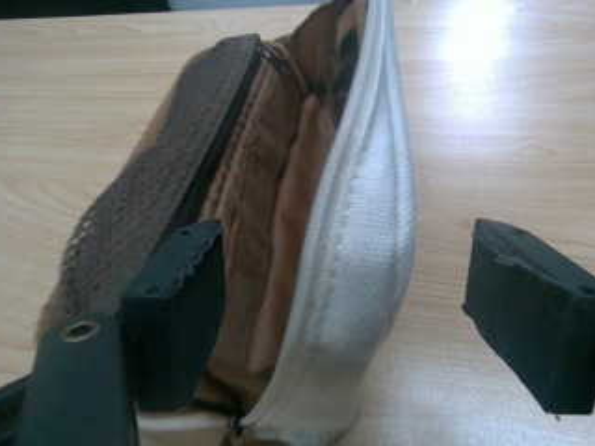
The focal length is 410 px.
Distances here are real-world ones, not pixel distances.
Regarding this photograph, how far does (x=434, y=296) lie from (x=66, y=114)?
0.311 m

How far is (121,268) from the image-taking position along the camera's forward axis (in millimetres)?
122

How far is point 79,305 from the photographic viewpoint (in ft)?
0.385

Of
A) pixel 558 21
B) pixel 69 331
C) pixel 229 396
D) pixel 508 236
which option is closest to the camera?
pixel 69 331

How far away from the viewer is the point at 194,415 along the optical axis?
0.411ft

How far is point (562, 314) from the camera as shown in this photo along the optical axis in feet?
0.215

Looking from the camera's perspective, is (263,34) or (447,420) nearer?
(447,420)

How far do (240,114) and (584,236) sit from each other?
167 millimetres

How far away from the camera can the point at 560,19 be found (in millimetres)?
303

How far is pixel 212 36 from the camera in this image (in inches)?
15.02

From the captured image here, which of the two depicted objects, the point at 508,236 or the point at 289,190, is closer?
the point at 508,236

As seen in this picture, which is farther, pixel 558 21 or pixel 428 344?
pixel 558 21

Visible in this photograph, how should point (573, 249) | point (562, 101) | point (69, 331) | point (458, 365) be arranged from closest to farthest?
1. point (69, 331)
2. point (458, 365)
3. point (573, 249)
4. point (562, 101)

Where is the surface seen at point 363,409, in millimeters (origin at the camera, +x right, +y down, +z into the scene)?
(24, 69, 148)

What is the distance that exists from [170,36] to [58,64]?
0.359 ft

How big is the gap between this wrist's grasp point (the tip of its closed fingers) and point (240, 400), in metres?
0.061

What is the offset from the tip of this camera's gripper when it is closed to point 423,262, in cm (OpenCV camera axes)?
(4.5, 1.2, 7.2)

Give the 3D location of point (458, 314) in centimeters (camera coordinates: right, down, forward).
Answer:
(6.7, 3.8, 16.5)

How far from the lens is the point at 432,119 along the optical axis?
24.9 centimetres

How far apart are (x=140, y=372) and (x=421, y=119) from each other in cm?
22.7

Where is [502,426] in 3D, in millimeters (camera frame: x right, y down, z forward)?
(71, 70, 136)

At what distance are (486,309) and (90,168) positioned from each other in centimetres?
26.3

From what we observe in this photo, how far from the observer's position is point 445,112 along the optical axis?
0.252 meters

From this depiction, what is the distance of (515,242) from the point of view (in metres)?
0.083

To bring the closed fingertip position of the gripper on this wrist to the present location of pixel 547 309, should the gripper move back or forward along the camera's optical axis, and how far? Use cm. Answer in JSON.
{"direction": "back", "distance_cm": 4.3}

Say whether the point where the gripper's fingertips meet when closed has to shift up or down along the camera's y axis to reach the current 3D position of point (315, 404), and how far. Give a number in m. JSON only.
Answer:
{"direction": "down", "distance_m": 0.044}

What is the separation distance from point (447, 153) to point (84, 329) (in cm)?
20.8
